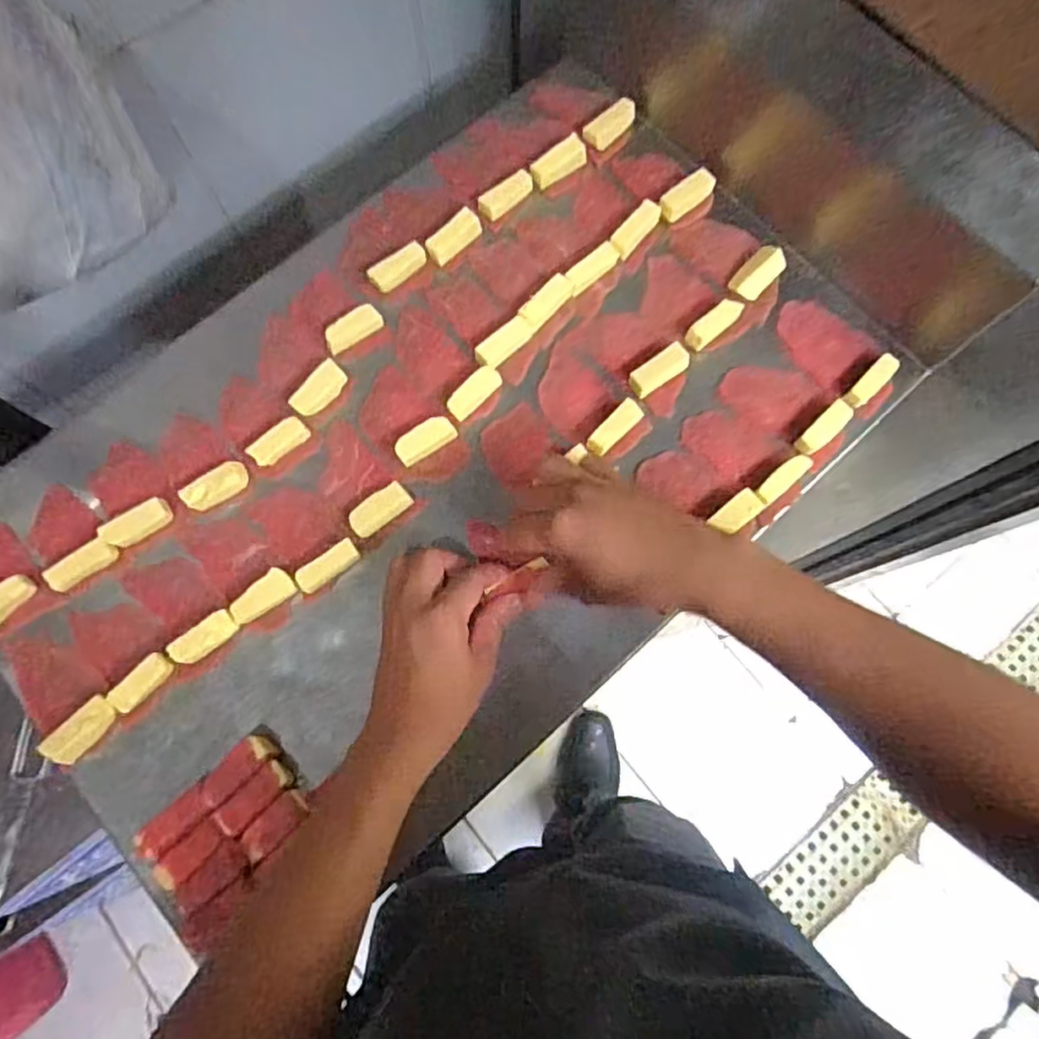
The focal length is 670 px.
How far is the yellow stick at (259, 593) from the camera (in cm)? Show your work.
Edge pixels: (232, 619), (290, 577)
Physical size ≈ 5.2 cm
Size in pixels = √((290 − 232)² + (619 − 577)²) = 72 px
Depth = focal length × physical size ÷ size in pixels = 670 × 5.2 ÷ 72 = 48.4 cm
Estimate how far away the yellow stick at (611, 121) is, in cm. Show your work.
Edge pixels: (585, 143), (635, 104)
Physical size ≈ 5.5 cm
Size in pixels = √((635 − 585)² + (143 − 104)²) = 63 px
Depth = focal length × physical size ÷ size in pixels = 670 × 5.5 ÷ 63 = 58.5 cm
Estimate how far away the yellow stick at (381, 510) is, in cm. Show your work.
Edge pixels: (352, 530), (406, 490)
Physical size ≈ 5.1 cm
Size in pixels = √((406 − 352)² + (530 − 490)²) = 67 px
Depth = focal length × physical size ÷ size in pixels = 670 × 5.1 ÷ 67 = 51.0 cm
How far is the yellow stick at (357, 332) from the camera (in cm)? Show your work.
Edge pixels: (326, 347), (380, 313)
Physical size ≈ 5.1 cm
Size in pixels = √((380 − 326)² + (347 − 313)²) = 64 px
Depth = focal length × physical size ÷ size in pixels = 670 × 5.1 ÷ 64 = 53.4 cm
